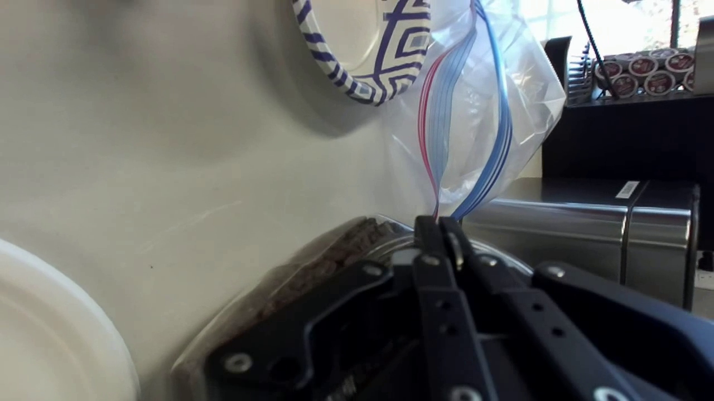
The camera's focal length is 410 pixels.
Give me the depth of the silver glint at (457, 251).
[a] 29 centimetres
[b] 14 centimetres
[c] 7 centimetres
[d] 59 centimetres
[b] 14 centimetres
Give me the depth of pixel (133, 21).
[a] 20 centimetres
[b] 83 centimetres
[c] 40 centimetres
[a] 20 centimetres
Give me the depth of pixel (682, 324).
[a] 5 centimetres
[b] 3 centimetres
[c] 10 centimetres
[c] 10 centimetres
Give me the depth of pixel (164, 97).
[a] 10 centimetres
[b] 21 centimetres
[b] 21 centimetres
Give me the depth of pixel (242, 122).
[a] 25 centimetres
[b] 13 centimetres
[a] 25 centimetres
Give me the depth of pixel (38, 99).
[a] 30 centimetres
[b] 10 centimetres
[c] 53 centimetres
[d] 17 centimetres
[d] 17 centimetres
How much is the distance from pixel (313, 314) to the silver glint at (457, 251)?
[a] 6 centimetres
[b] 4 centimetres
[a] 6 centimetres
